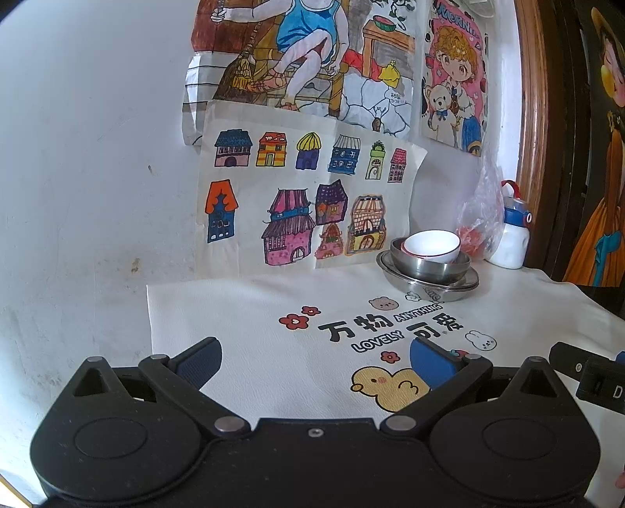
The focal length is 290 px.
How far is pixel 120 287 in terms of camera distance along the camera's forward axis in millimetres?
314

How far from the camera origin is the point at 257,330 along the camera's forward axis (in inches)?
11.07

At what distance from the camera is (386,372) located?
240 mm

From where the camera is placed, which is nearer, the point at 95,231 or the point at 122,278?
the point at 95,231

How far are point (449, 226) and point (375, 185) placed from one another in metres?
0.242

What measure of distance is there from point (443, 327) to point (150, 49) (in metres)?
0.477

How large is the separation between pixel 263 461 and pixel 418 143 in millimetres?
537

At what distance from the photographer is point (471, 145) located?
54.9cm

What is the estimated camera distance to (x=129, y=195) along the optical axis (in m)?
0.286

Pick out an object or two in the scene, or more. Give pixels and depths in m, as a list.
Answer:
- steel bowl [429, 268]: 0.367 m
- white bowl [431, 246]: 0.406 m

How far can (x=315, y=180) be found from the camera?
39.8 centimetres

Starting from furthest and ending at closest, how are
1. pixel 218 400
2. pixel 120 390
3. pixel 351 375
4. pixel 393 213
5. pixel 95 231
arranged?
pixel 393 213, pixel 95 231, pixel 351 375, pixel 218 400, pixel 120 390

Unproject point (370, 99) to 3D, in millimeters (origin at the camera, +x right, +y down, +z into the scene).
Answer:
(87, -265, 394)

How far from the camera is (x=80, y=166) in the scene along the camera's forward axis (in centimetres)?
23.9

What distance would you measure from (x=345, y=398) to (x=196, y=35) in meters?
0.410

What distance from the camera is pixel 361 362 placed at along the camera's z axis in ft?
0.822

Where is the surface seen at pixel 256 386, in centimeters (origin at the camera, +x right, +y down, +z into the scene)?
(-4.5, 9.0, 20.9)

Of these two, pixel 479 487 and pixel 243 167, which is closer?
pixel 479 487
